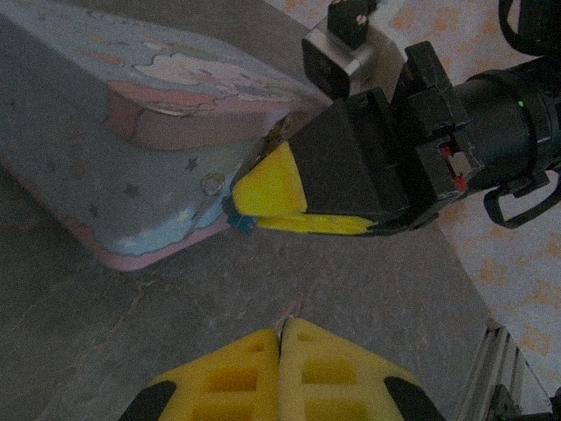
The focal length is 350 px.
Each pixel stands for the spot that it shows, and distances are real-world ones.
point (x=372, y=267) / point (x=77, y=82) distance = 37 centimeters.
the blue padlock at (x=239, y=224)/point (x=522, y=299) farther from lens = Point (x=522, y=299).
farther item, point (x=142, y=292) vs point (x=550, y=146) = Point (x=142, y=292).
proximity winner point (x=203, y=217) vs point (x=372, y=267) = Point (x=203, y=217).
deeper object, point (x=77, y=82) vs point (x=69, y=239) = Point (x=69, y=239).
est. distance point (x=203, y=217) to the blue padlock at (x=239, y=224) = 2 centimeters.
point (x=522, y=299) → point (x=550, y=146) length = 65 centimeters.
